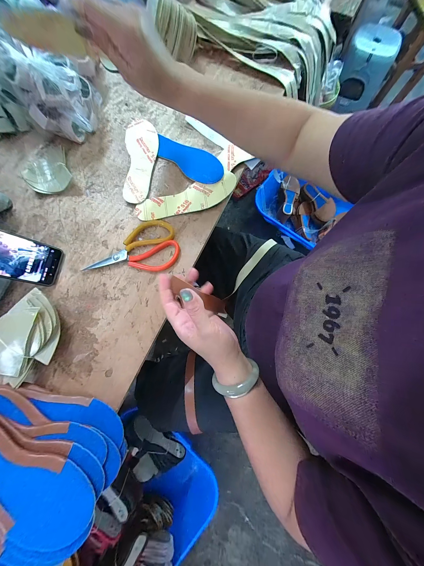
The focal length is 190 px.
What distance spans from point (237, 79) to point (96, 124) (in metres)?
0.374

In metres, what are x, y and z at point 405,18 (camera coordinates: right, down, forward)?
(1.036, -1.419, 1.002)

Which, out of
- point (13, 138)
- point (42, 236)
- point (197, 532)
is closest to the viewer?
point (42, 236)

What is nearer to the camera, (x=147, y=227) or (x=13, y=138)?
(x=147, y=227)

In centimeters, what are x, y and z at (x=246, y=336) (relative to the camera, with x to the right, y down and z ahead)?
(7.3, 11.4, 39.6)

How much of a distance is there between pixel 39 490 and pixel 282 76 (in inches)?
35.38

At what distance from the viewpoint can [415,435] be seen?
12.1cm

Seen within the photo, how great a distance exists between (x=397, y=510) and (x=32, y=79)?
73.0 centimetres

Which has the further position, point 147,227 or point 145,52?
point 147,227

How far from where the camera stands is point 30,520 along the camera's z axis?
0.214 metres

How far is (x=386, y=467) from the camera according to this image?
0.127 metres

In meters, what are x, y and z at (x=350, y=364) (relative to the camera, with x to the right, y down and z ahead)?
(0.118, 0.070, 0.160)

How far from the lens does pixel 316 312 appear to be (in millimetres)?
204

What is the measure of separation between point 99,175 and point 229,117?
0.313 meters

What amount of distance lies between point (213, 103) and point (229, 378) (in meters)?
0.400

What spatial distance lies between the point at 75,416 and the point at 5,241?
0.311 m

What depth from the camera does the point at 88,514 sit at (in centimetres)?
22.2

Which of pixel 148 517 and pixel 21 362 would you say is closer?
pixel 21 362

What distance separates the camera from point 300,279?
229 mm

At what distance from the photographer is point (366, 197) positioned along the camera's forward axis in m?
0.212

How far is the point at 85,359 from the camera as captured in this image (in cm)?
33.8

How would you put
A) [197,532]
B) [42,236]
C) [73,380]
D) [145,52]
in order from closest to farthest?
[145,52] < [73,380] < [42,236] < [197,532]

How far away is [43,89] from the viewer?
1.163ft
